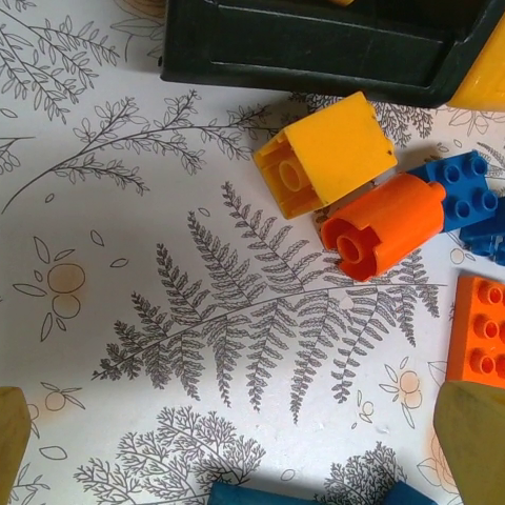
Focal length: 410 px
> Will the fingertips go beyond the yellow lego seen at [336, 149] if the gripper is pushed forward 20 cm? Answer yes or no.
Yes
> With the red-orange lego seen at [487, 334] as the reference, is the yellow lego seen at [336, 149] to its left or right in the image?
Left
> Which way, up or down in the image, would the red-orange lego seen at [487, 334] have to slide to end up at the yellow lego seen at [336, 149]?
Up
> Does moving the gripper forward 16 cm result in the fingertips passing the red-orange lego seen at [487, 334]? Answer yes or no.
Yes
